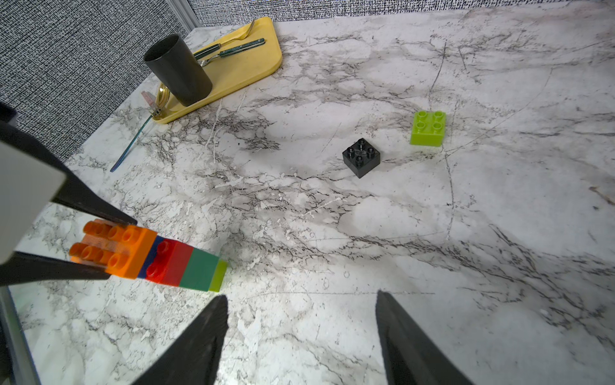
alignment offset from the tool axis to the lime brick located at (428, 128): right 14.3 cm, then up 3.4 cm
L/R of the black brick located at (360, 156) w.r.t. gripper: right
the black brick located at (360, 156) approach depth from the jaw tips: 17.8 cm
remaining stroke from the fingertips to the lime brick located at (428, 128): 18.3 cm
